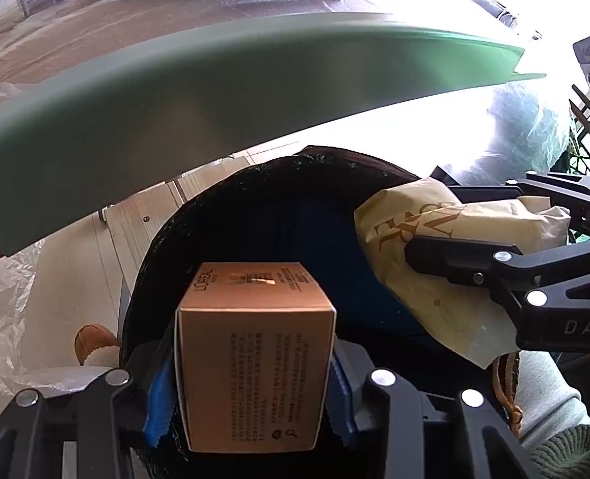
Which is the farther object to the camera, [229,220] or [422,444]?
[229,220]

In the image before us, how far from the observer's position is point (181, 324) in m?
0.08

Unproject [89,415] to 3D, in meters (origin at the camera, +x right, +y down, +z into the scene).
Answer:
(-0.046, 0.042, 0.053)

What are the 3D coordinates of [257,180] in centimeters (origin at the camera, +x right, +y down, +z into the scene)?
(-2.1, -3.4, 17.9)

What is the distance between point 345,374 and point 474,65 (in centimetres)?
15.5

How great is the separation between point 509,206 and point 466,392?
96 mm

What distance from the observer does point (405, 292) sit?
0.476ft

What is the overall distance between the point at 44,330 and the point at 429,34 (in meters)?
0.94

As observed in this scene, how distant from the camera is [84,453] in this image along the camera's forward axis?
4.2 cm

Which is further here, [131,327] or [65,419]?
[131,327]

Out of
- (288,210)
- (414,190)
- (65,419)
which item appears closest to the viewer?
(65,419)

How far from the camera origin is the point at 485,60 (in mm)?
127

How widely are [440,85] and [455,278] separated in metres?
0.09

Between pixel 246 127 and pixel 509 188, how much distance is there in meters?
0.16

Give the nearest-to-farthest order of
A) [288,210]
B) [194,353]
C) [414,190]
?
[194,353], [414,190], [288,210]

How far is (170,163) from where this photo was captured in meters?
0.07

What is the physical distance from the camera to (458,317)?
0.12m

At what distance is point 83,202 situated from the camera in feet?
0.21

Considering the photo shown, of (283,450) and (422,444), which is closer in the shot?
(422,444)

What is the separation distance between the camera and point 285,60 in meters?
0.07

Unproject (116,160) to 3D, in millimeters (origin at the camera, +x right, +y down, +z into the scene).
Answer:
(-41, -19, 63)

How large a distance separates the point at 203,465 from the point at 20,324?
37.1 centimetres

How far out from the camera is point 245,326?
0.268ft
